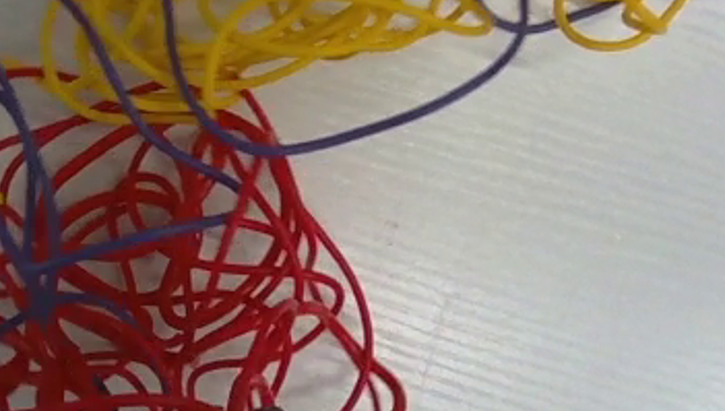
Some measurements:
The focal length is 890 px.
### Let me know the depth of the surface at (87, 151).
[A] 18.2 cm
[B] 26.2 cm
[A] 18.2 cm

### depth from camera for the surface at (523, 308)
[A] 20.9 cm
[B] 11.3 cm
[A] 20.9 cm

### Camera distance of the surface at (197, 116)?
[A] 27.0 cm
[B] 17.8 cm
[B] 17.8 cm

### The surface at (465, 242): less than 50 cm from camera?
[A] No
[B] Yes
[B] Yes

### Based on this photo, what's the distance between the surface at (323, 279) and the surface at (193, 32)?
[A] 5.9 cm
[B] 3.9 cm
[A] 5.9 cm

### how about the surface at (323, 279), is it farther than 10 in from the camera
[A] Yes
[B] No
[B] No

